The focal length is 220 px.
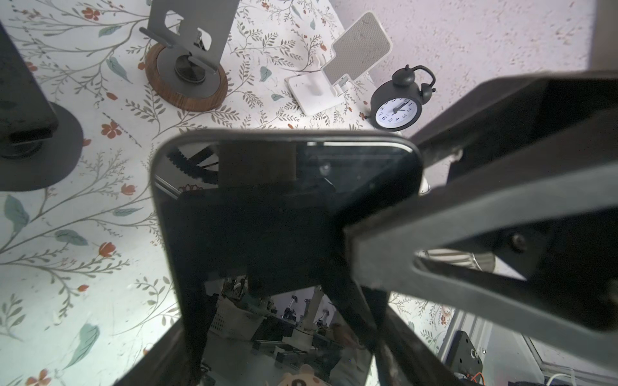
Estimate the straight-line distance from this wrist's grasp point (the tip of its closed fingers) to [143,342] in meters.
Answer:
0.171

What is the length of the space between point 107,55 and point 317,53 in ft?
1.085

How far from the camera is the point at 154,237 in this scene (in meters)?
0.211

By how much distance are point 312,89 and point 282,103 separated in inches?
2.65

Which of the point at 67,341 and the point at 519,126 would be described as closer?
the point at 519,126

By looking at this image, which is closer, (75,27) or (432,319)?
(75,27)

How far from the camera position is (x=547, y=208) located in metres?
0.045

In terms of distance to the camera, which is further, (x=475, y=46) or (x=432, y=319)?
(x=475, y=46)

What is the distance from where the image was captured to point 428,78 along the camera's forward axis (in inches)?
16.79

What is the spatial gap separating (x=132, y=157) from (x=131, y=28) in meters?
0.155

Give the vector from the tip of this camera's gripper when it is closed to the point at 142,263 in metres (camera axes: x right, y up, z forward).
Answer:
(-0.136, -0.012, 0.106)

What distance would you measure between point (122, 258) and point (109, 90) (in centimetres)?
16.3

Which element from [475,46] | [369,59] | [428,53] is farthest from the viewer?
[428,53]

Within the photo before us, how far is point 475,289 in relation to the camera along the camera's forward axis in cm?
5.7

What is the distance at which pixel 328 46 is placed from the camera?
0.443m

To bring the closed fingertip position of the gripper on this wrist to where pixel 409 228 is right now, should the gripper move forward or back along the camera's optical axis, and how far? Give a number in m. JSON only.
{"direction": "back", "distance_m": 0.044}

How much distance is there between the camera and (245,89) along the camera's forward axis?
31.1cm

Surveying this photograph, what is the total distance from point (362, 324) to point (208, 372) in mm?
59

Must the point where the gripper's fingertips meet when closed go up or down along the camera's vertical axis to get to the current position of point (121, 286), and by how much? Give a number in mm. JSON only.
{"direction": "down", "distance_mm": 27}

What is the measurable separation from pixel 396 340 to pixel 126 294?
219 millimetres

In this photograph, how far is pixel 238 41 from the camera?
0.329 m

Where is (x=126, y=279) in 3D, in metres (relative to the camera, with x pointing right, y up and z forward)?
(-0.145, -0.074, 0.192)

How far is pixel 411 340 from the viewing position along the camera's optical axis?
6.3cm

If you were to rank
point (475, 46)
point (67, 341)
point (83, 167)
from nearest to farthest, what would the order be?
point (67, 341), point (83, 167), point (475, 46)

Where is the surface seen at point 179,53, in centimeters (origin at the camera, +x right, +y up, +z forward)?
(-13.5, 15.7, 26.5)

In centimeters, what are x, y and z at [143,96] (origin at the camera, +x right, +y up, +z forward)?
(-16.3, 9.8, 24.1)

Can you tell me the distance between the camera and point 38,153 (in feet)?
0.606
